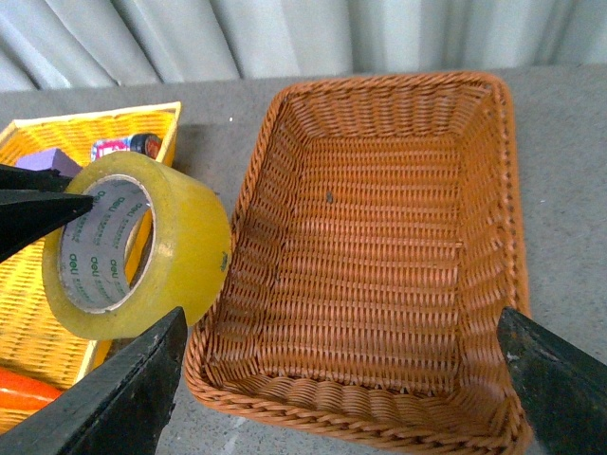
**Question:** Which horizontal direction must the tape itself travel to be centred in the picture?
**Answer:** Right

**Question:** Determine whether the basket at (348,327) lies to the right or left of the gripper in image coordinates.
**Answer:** Right

